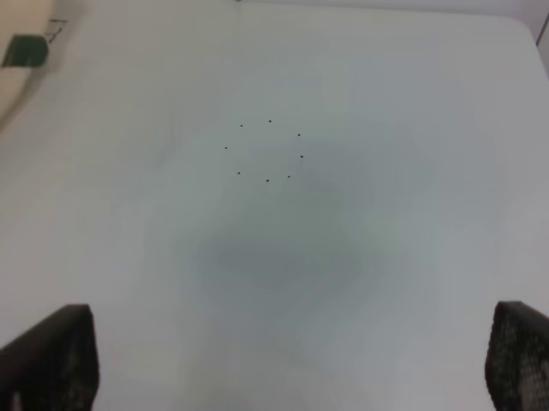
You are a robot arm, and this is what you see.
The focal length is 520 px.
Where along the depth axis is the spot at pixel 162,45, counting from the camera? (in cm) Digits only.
60.4

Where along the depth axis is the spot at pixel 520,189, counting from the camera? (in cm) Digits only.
46.7

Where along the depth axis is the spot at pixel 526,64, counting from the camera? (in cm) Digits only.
59.1

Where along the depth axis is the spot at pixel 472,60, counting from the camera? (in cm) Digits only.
59.4

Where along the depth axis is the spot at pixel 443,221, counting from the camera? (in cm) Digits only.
44.2

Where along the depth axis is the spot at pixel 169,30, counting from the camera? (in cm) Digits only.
62.6

